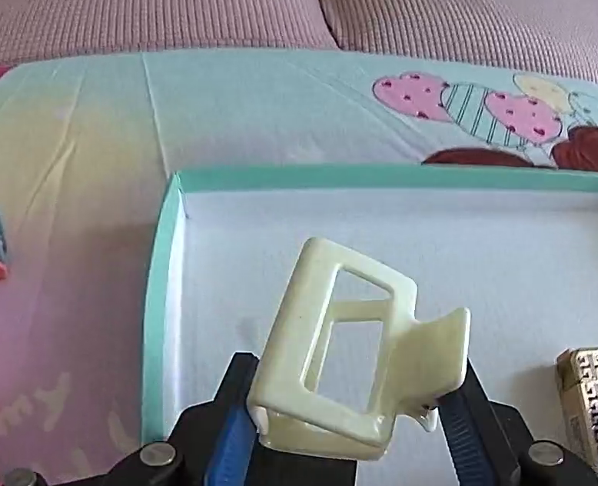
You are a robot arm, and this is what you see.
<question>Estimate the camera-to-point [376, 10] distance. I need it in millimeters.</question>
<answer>438 millimetres</answer>
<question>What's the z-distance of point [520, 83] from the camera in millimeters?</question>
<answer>342 millimetres</answer>
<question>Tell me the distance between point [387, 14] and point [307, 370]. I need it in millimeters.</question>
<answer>425 millimetres</answer>
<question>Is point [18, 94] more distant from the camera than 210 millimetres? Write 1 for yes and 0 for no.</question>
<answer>1</answer>
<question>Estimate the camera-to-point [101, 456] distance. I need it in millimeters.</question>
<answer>158 millimetres</answer>
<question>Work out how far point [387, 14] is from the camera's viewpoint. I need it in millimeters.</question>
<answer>431 millimetres</answer>
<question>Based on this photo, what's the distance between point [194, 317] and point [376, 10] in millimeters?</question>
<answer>383 millimetres</answer>
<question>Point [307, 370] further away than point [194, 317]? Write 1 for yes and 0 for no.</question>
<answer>0</answer>
